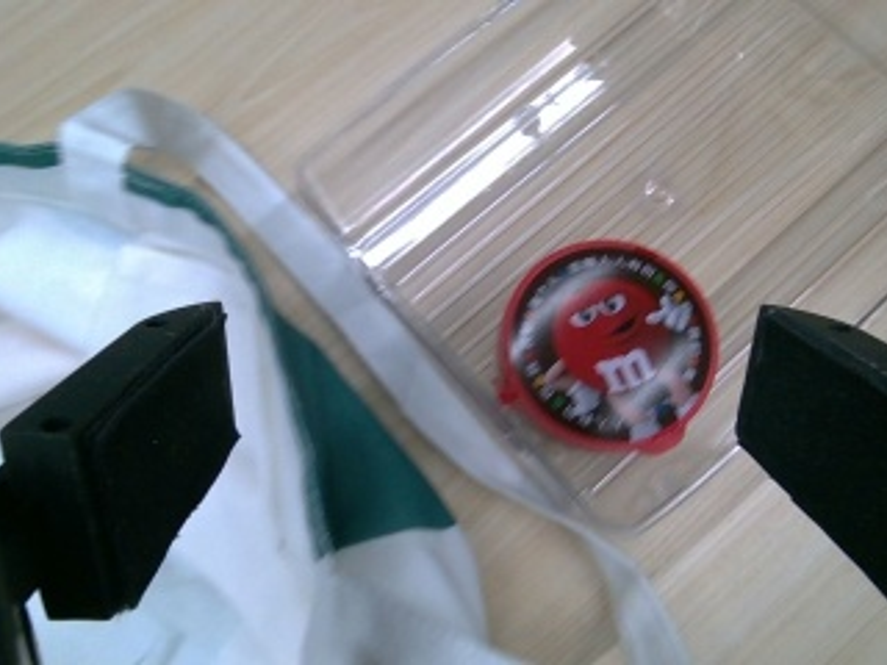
Operator: Suppose a robot drags the red candy tin at (605, 344) a little to the right. Relative to the image, is that away from the centre or toward the centre?
a) toward the centre
b) away from the centre
Robot: b
Operator: Should a planner that only sees the left half of the picture be able to grasp the red candy tin at (605, 344)?
a) yes
b) no
Robot: b
